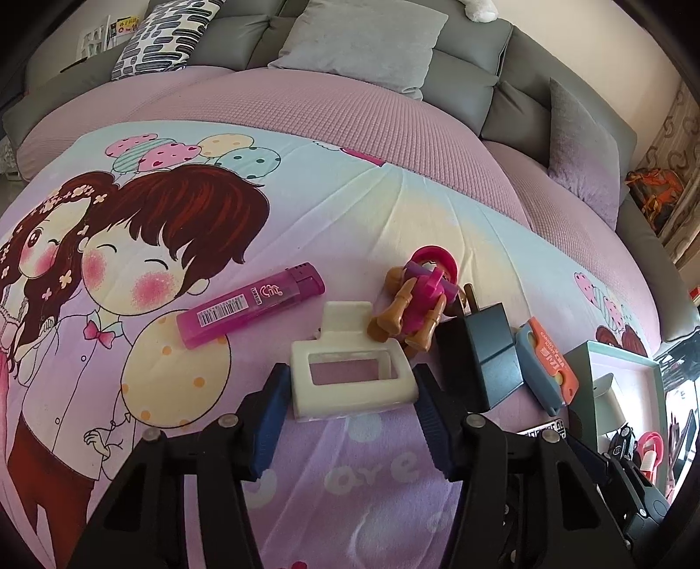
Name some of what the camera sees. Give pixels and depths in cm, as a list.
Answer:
- cartoon-print bedsheet (416, 228): 20.7 cm
- black rectangular charger block (483, 357): 12.1 cm
- pink translucent lighter (251, 303): 12.9 cm

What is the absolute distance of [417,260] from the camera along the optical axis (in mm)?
154

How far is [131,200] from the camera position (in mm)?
147

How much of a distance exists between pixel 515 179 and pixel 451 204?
16.26 inches

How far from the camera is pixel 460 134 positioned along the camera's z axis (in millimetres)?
466

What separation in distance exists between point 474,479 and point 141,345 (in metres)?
0.156

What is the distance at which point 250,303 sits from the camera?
0.423 feet

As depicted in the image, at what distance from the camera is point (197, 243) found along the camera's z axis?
146mm

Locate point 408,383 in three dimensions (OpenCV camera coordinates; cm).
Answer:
(2.5, 3.4, 10.8)

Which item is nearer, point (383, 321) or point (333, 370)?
point (383, 321)

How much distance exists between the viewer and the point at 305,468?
0.343ft

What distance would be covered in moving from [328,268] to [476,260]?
12.9 cm

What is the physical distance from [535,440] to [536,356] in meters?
0.107

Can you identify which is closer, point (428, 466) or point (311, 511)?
point (311, 511)

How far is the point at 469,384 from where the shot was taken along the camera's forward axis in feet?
0.400

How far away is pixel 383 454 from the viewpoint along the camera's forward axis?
0.382 ft

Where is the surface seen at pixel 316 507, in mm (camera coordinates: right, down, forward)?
(-15, 93, 95)

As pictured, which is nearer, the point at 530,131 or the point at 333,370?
the point at 333,370
